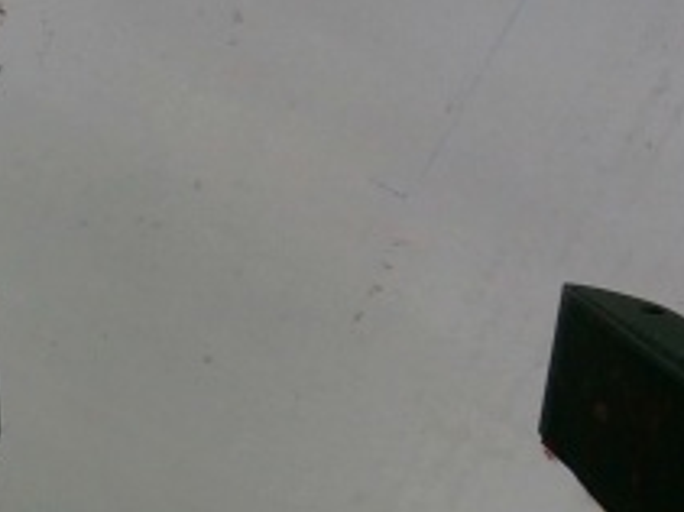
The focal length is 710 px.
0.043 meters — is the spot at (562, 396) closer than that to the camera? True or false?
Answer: False
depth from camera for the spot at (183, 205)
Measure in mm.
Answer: Depth: 231 millimeters.
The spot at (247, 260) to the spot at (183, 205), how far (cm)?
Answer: Around 2.9 centimeters.
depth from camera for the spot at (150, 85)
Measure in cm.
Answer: 22.2 centimeters from the camera.
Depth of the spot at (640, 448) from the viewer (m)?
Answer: Maybe 0.087 meters.
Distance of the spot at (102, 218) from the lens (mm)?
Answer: I'd say 230 millimeters.
